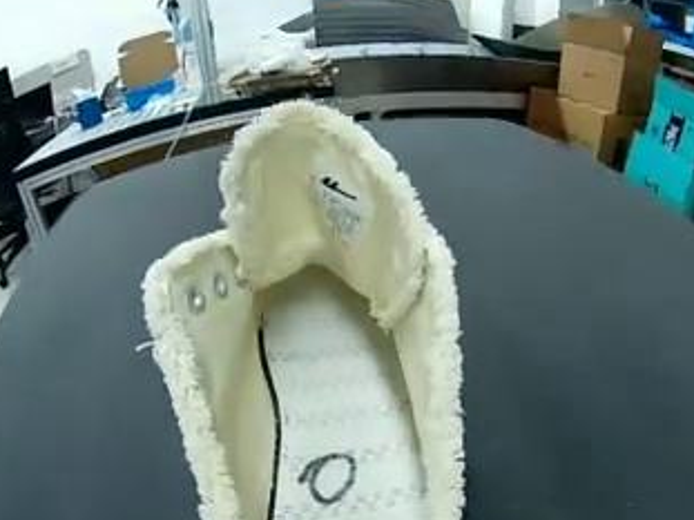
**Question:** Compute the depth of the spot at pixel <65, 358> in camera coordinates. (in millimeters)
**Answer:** Roughly 273 millimeters from the viewpoint.

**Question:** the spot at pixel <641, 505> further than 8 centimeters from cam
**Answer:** Yes.

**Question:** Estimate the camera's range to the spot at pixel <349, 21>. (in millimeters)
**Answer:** 2414 millimeters.

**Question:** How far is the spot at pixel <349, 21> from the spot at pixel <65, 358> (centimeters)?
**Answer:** It's about 257.8 centimeters.

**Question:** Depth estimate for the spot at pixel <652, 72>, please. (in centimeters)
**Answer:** Somewhere near 159.4 centimeters.

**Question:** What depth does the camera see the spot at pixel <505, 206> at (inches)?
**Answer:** It's 16.6 inches away.

